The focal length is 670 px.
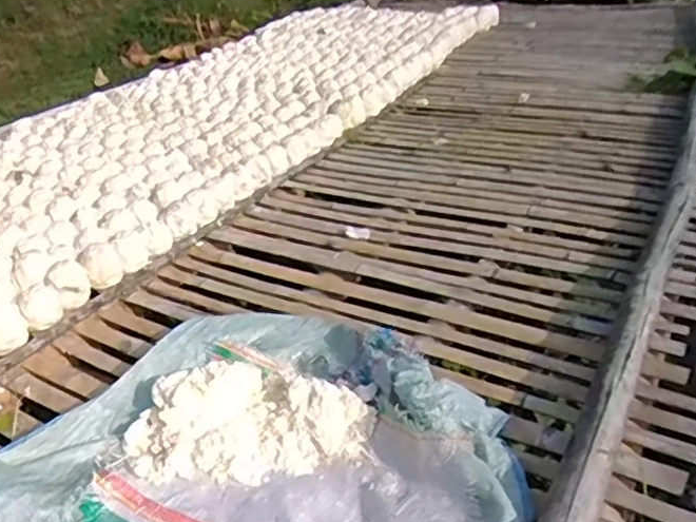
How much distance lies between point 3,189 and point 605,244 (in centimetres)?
137.8

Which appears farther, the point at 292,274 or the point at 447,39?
the point at 447,39

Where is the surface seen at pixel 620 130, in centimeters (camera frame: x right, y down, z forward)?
(74.4, -35.9, 193.7)

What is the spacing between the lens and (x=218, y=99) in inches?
84.45

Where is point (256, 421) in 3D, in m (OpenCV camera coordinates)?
(-0.135, 0.237, 0.973)

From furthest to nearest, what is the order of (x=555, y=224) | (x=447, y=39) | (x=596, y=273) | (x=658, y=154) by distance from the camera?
(x=447, y=39) > (x=658, y=154) > (x=555, y=224) > (x=596, y=273)

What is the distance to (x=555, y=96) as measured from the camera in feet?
7.221

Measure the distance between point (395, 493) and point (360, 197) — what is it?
96.7cm

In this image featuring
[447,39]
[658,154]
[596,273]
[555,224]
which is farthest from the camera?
[447,39]

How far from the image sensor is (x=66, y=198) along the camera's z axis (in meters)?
1.524

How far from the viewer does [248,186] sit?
167.0 cm

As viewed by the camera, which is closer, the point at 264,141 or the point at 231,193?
the point at 231,193

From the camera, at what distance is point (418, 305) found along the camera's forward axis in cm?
123.7

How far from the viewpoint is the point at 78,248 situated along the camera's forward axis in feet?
4.441

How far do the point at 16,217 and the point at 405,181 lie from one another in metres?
0.960

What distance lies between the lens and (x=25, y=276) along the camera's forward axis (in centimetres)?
124.1

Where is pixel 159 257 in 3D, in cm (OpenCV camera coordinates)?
(-41.1, -0.7, 142.0)

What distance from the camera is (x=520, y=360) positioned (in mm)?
1107

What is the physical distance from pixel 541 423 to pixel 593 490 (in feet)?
0.708

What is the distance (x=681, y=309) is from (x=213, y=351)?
0.796 meters

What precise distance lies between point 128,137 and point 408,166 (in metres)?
0.806

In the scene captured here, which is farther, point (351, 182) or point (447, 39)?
point (447, 39)

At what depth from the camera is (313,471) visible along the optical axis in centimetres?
91.2
